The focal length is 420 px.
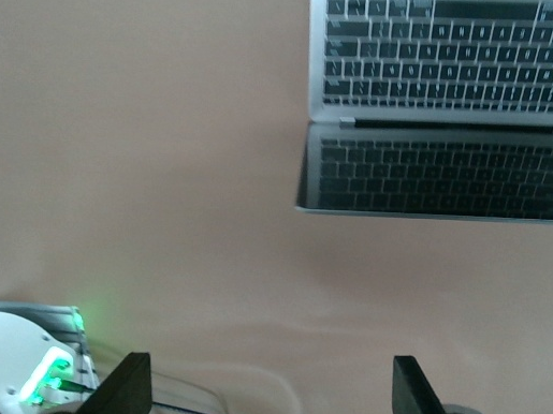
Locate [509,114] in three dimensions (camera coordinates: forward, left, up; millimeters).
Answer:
(409, -238, 95)

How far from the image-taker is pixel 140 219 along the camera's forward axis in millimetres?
511

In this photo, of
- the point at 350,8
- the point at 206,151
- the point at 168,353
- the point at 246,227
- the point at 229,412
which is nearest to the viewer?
the point at 350,8

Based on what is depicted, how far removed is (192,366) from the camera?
2.017ft

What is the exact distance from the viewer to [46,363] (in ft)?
1.948

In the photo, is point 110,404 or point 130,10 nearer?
point 110,404

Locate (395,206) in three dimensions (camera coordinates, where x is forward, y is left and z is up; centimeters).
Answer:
(25.6, -7.5, 0.0)

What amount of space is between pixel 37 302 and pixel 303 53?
49.1 cm

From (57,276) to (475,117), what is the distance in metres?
0.547

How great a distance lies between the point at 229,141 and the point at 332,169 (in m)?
0.175

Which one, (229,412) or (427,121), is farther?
(229,412)

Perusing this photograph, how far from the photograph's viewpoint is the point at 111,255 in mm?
540

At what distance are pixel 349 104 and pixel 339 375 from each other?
1.279 feet

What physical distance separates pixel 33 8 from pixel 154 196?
22.0 cm

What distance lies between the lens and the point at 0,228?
0.538 metres

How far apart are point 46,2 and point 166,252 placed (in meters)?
0.294

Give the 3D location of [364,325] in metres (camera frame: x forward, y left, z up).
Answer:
(0.549, -0.118, -0.158)

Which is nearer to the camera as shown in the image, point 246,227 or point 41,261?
point 246,227

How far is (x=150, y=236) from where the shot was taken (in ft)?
1.710

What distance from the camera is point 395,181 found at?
0.963ft

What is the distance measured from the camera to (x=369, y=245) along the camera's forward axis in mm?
495

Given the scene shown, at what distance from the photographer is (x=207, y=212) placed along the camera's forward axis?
1.634ft

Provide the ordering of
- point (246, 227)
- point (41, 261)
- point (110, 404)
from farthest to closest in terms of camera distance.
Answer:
point (41, 261), point (246, 227), point (110, 404)
